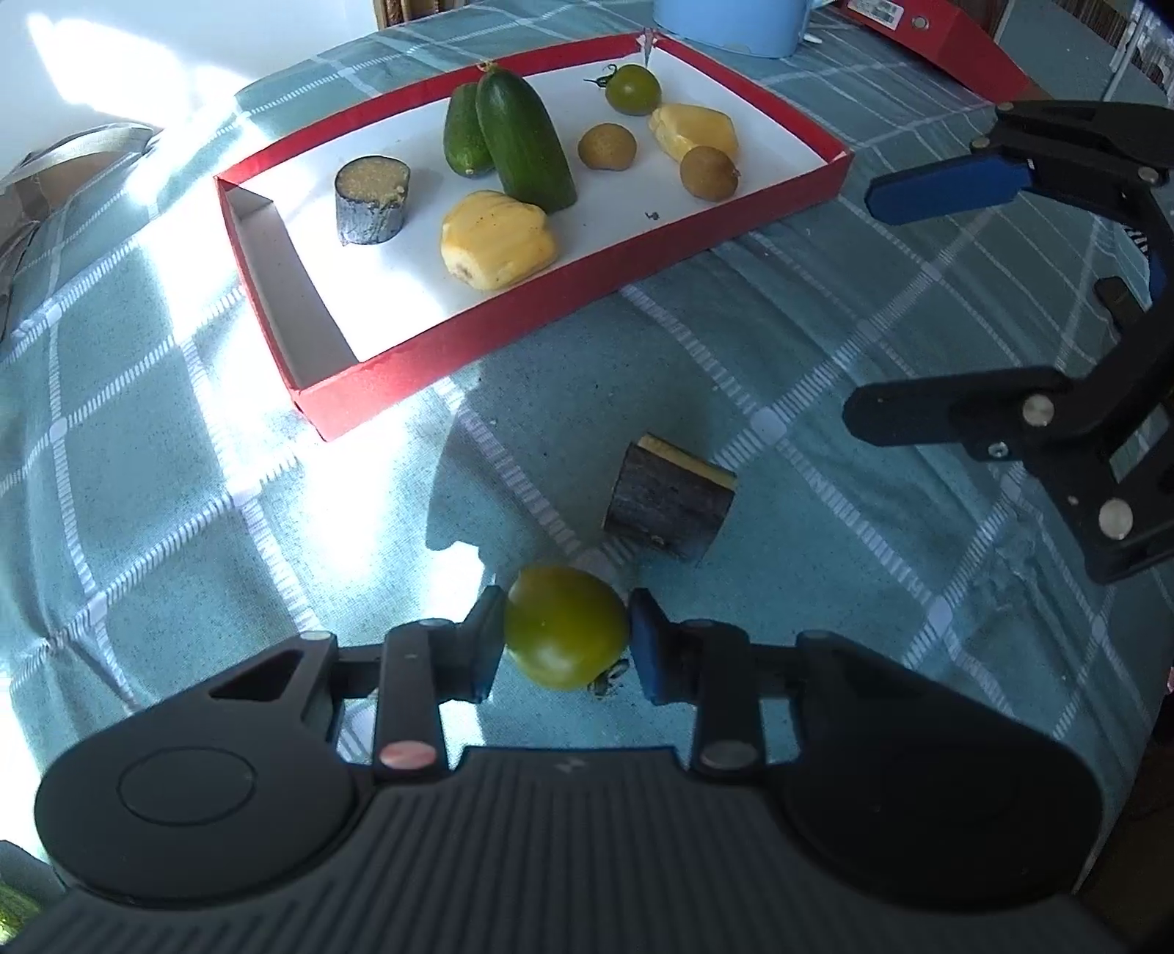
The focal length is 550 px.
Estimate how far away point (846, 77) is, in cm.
38.5
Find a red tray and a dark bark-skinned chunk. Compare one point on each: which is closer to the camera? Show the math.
Red tray: pixel (548, 296), depth ≈ 20.1 cm
Dark bark-skinned chunk: pixel (668, 507), depth ≈ 15.7 cm
Depths: 15.7 < 20.1
Closer: dark bark-skinned chunk
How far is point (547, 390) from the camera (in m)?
0.208
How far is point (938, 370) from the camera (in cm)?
22.7
